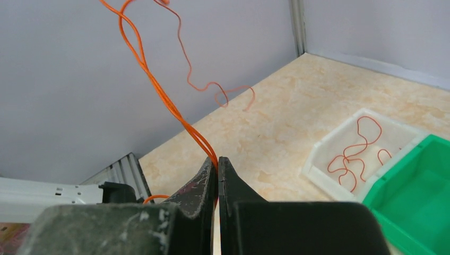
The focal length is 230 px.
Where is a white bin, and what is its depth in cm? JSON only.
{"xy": [402, 136], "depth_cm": 41.0}
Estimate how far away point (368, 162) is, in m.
0.459
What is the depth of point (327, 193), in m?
0.417
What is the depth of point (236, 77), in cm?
81.1
